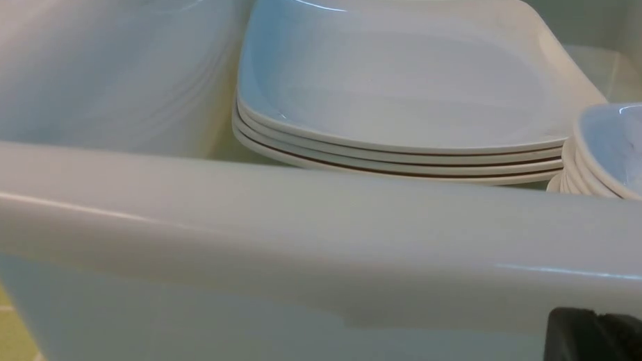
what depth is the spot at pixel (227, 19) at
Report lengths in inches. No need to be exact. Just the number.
17

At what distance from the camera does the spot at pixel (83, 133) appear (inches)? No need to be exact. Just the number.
10

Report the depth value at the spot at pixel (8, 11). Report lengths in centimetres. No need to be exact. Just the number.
22

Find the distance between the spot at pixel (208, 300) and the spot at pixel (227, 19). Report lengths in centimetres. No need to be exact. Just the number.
31

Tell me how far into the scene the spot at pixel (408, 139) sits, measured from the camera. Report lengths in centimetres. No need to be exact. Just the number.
38

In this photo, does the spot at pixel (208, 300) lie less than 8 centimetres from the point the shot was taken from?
no

